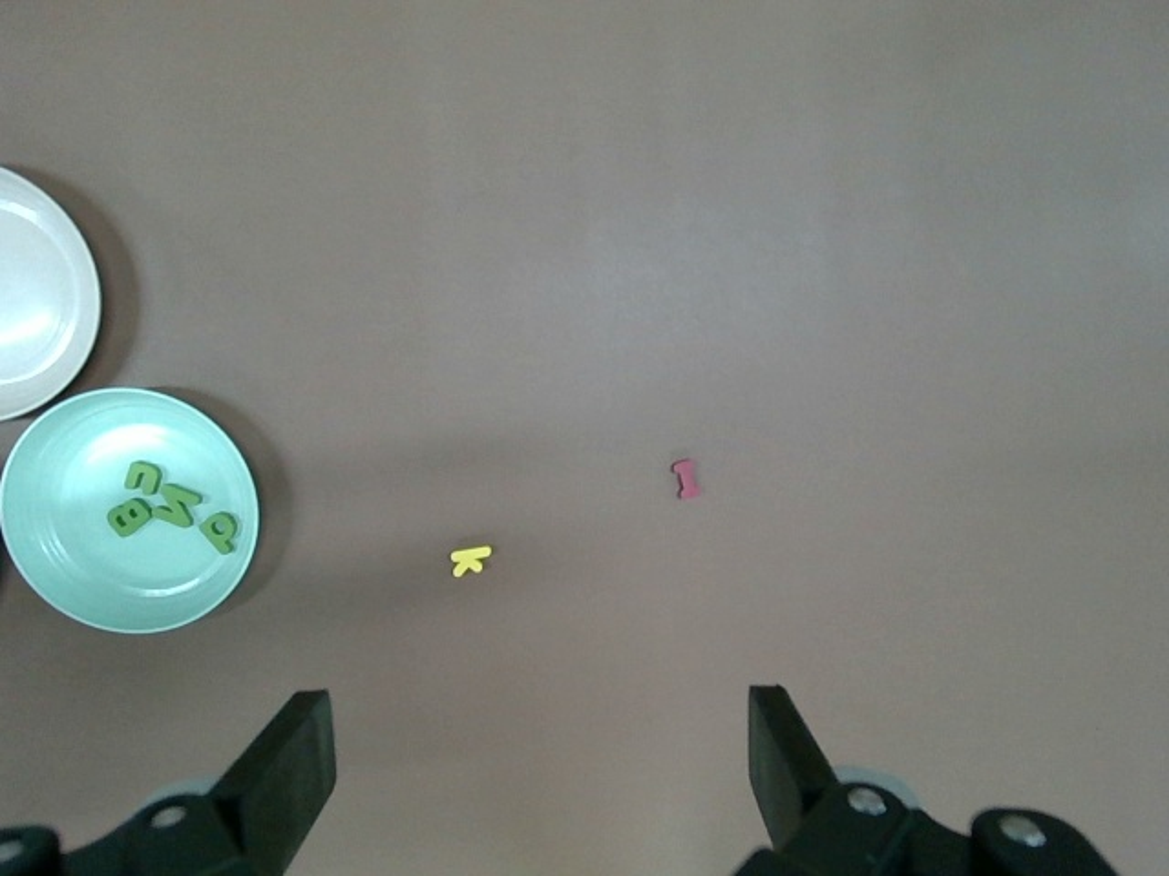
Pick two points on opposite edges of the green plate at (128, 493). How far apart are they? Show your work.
Physical size ≈ 19.8 cm
Edge pixels: (129, 389), (129, 632)
Size in the image = 632 − 389 = 243 px
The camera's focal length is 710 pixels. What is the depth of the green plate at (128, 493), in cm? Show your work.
Depth = focal length × physical size ÷ size in the image = 710 × 19.8 ÷ 243 = 57.9 cm
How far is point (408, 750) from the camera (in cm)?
62.1
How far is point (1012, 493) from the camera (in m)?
0.625
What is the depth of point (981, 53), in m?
0.578
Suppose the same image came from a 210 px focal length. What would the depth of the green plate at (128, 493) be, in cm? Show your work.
Depth = focal length × physical size ÷ size in the image = 210 × 19.8 ÷ 243 = 17.1 cm
